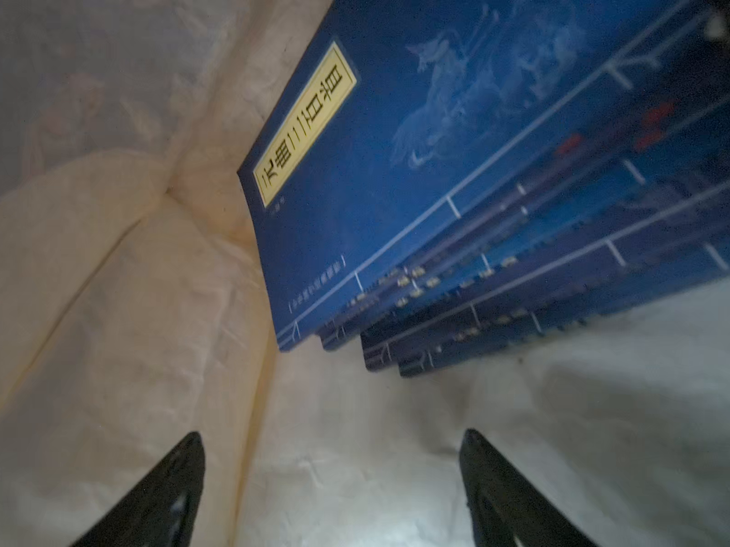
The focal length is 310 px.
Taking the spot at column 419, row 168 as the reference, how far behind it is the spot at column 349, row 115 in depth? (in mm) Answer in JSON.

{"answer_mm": 27}

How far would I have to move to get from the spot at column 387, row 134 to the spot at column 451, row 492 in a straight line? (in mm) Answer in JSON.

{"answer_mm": 149}

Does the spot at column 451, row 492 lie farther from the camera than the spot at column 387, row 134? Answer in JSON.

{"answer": true}

